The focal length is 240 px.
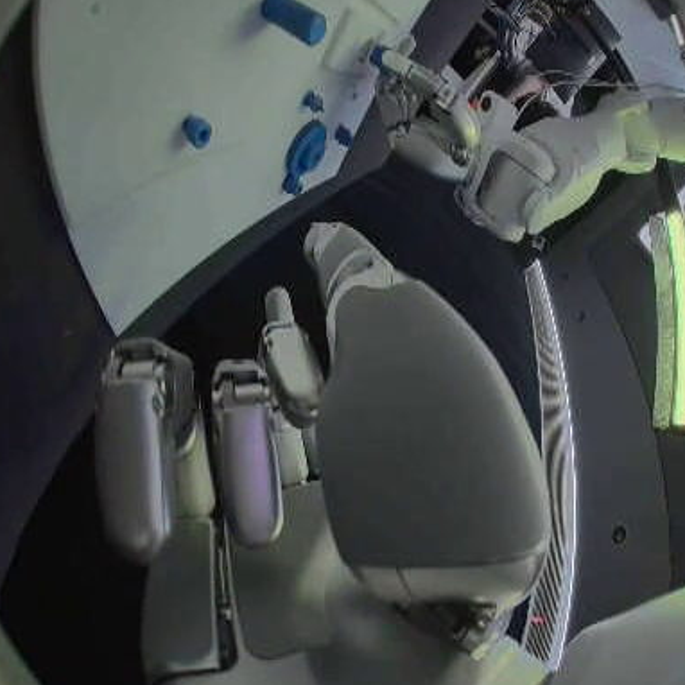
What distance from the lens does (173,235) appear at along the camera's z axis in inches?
6.21

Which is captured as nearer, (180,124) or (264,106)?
(180,124)

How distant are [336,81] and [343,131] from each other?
0.278 feet

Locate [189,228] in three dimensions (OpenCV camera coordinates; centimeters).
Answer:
(-13.0, -7.7, 17.2)

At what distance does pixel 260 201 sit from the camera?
25.3cm

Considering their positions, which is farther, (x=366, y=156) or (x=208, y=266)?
(x=366, y=156)

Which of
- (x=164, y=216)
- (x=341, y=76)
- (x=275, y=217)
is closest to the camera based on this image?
(x=164, y=216)

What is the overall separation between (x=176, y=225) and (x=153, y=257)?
0.03 m

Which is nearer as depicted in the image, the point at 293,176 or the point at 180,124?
the point at 180,124

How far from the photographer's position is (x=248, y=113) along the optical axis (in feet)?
0.46

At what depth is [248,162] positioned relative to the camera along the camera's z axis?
0.18 metres

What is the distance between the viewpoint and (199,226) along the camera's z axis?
18.4cm

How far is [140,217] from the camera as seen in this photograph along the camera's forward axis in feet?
0.38

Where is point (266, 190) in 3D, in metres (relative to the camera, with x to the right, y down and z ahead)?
(-0.087, -0.138, 0.247)

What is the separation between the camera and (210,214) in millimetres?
188

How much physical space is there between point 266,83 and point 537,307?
2.59 metres

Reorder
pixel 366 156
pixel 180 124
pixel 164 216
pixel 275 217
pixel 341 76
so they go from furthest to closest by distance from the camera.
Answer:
pixel 366 156 → pixel 275 217 → pixel 341 76 → pixel 164 216 → pixel 180 124

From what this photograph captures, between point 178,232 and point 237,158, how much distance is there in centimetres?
6.9

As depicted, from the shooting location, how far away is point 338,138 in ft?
0.95

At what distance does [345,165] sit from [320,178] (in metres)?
0.10

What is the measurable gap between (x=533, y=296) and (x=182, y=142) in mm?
2747

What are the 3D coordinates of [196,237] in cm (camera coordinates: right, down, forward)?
(-13.4, -7.6, 18.9)

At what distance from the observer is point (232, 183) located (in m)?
0.19
